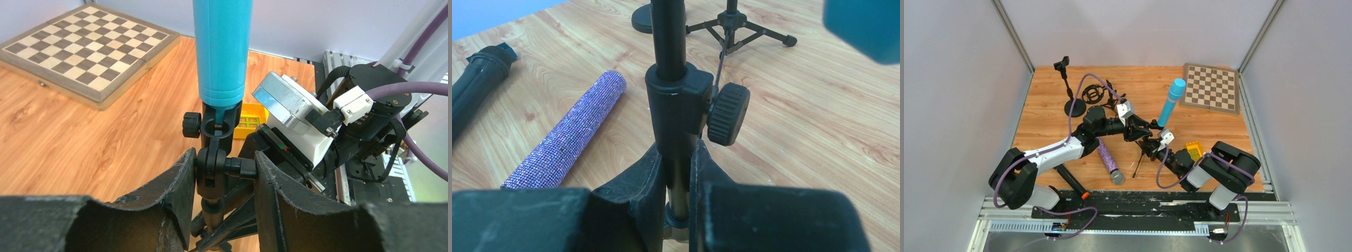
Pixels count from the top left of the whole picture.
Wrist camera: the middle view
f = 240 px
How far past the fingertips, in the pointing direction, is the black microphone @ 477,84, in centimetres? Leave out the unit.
16.7
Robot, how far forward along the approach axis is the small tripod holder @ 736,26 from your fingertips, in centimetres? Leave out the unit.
23.6
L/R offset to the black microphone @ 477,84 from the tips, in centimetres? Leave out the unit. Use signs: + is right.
-29.0
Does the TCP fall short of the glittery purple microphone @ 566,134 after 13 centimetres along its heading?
no
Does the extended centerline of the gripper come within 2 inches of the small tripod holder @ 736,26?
no
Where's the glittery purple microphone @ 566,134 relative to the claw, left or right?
left
